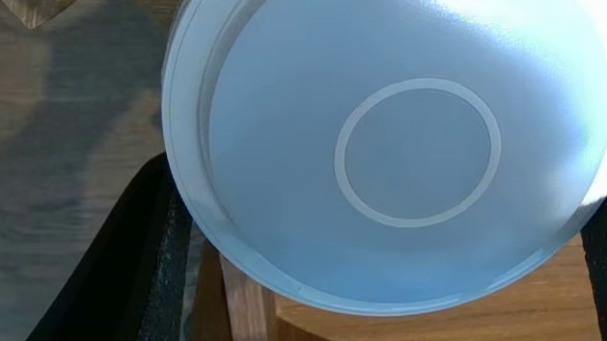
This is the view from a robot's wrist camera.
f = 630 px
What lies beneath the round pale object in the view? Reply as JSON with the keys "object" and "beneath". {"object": "round pale object", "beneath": "brown wooden surface"}
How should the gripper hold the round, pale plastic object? gently, by its rim
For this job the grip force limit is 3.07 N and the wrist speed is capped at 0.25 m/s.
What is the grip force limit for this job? 3.07 N
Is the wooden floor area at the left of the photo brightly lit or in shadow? mostly in shadow
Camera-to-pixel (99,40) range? 713 millimeters
